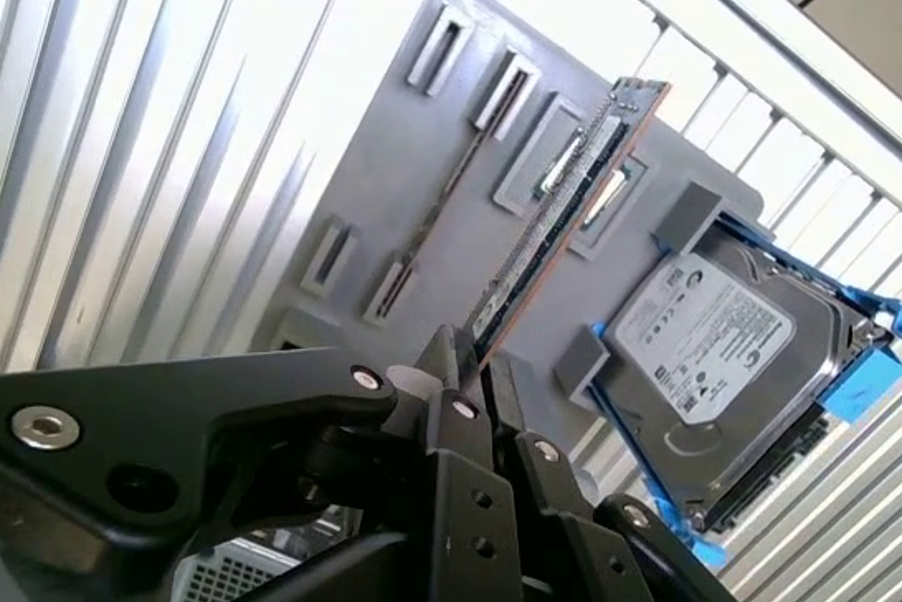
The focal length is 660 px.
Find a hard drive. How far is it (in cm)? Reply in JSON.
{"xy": [727, 344], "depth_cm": 27.8}
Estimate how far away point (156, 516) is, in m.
0.064
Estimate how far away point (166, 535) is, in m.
0.064
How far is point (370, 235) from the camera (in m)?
0.343
